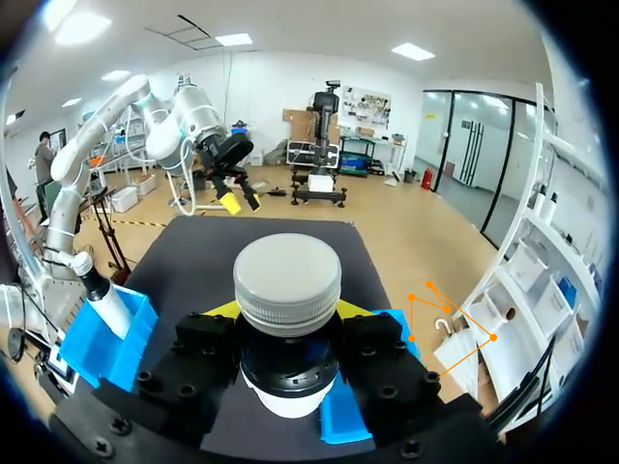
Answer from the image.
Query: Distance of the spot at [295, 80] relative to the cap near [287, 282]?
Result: around 4.30 m
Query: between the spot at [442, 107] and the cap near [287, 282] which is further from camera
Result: the spot at [442, 107]
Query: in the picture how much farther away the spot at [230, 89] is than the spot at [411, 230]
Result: around 1.00 m
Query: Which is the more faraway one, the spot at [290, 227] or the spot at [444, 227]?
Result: the spot at [444, 227]
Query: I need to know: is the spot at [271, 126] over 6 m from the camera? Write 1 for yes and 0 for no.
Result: 0
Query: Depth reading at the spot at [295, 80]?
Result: around 3.27 m
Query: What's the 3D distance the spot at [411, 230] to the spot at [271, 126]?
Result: around 3.19 m
